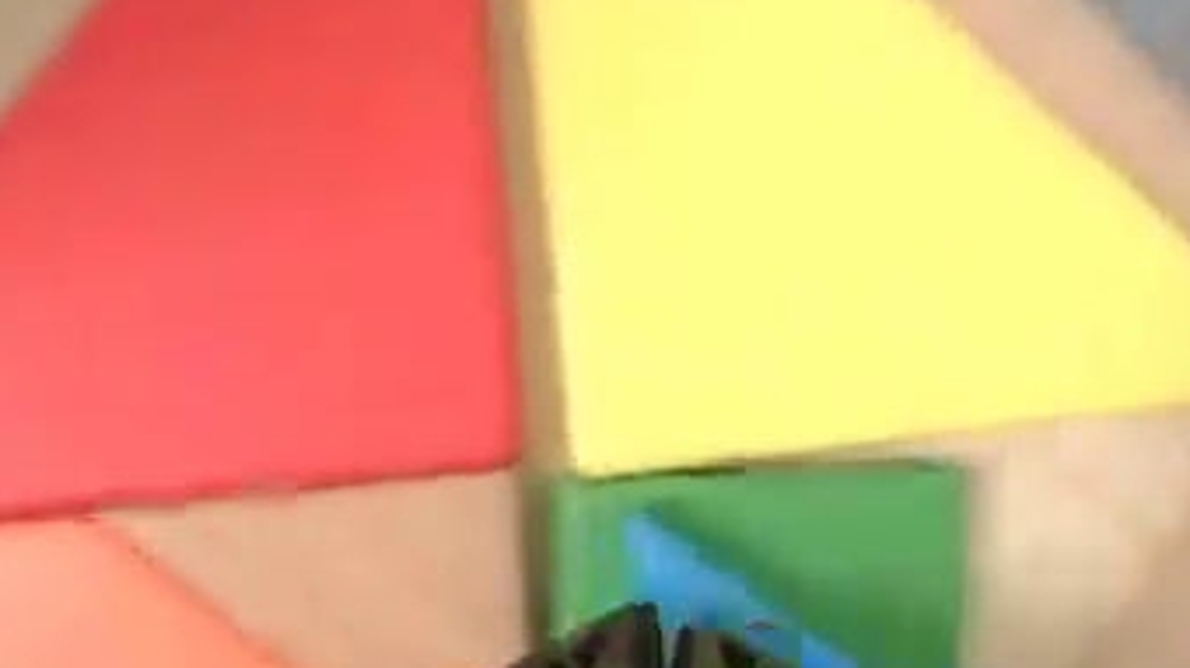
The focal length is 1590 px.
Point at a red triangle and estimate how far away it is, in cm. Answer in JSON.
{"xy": [211, 267], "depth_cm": 13.2}
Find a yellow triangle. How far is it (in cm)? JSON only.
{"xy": [827, 232], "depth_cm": 13.8}
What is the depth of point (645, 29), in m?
0.136
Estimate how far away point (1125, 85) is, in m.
0.141
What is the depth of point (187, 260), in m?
0.131
